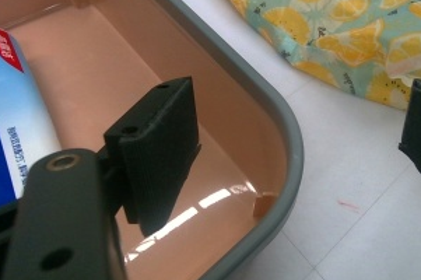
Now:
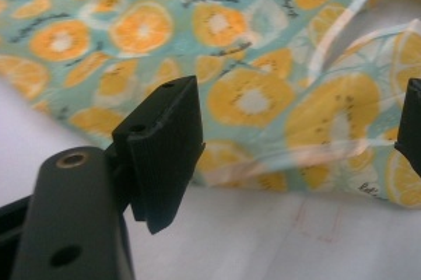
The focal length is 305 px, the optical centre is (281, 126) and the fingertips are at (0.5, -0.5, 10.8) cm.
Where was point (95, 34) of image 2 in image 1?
out of view
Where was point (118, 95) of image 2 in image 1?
[310, 3]
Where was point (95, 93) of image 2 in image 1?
out of view
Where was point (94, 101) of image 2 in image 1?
[291, 3]
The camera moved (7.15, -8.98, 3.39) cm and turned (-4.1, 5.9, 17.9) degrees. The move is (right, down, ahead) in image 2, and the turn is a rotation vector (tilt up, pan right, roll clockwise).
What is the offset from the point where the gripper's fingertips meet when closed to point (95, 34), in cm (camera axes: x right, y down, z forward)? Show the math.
Match in image 1: out of view, so can't triangulate
Depth ≈ 23.8 cm
Right of the camera ≈ -14.7 cm
Down from the camera ≈ -7.3 cm
Offset = (right, down, depth) - fingertips = (-14.7, -7.3, 23.8) - (0.5, -0.5, 10.8) = (-15.2, -6.8, 13.0) cm
If I closed now, would that point be between the fingertips? no
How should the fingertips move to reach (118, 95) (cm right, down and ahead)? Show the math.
Match in image 1: (310, 3)
Lens distortion: small
Without the rotation = (310, 3) rotated by (4.1, -5.9, -17.9) degrees = (235, -21)
Shift in x = 235 - 118 = 117 px
Pixels from centre = 235 - 281 = -46 px
Depth = (focal length * move right - pixels from centre * move ahead) / shift = (305 * 7.15 - (-46) * 3.39) / 117 = (2180.75 - (-155.94)) / 117 = 2336.69 / 117 = 20.0 cm
Right of the camera = (x - centre x) * depth / focal length = (118 - 281) * 20.0 / 305 = -10.7 cm
Down from the camera = (y - centre y) * depth / focal length = (95 - 126) * 20.0 / 305 = -2.0 cm
Offset = (right, down, depth) - fingertips = (-10.7, -2.0, 20.0) - (0.5, -0.5, 10.8) = (-11.2, -1.5, 9.2) cm
If I closed now, would that point be between the fingertips? no
